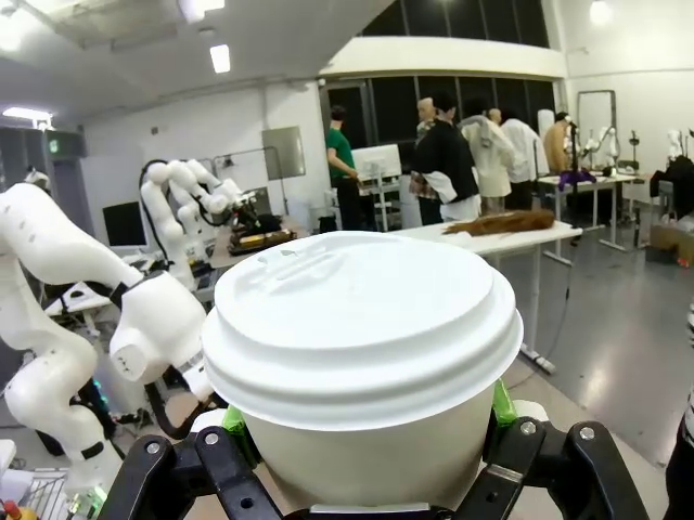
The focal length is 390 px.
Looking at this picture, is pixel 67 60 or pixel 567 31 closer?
pixel 67 60

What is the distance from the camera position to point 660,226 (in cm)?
347.6

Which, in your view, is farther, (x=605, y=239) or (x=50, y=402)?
(x=605, y=239)

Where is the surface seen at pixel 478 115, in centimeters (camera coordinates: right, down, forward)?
(118.6, -137.9, 325.7)

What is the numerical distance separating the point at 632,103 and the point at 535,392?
18.728 ft

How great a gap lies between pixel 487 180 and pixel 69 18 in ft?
11.300

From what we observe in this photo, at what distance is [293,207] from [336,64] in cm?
250.0

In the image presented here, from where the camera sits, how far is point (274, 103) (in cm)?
598.2

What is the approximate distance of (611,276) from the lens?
3291 millimetres

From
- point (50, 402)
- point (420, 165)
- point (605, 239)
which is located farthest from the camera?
point (605, 239)

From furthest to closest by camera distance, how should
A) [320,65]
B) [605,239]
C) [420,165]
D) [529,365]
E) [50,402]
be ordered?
[320,65]
[605,239]
[420,165]
[529,365]
[50,402]

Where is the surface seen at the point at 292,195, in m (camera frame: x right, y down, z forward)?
(-0.906, -1.191, 6.390)

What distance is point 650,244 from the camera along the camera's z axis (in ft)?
12.387

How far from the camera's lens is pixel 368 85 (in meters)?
6.333

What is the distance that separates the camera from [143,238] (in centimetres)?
274.5

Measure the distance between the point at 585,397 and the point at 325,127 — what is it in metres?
5.659

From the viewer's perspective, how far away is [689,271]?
301.4 cm

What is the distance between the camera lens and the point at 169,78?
4324 millimetres

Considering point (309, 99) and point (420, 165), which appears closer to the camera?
point (420, 165)

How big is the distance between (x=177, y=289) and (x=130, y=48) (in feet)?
10.757

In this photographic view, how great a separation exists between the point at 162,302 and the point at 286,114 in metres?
6.189

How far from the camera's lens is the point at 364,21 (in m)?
3.451

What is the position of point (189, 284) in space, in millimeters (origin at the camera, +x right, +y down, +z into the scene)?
(-896, 93, 2120)
